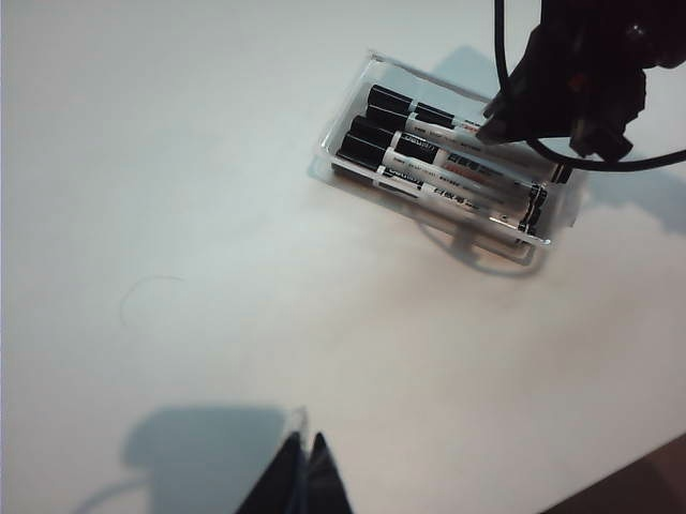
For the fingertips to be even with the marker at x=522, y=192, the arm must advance 25 centimetres.
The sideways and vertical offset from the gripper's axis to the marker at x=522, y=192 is 12 centimetres to the right and 4 centimetres down.
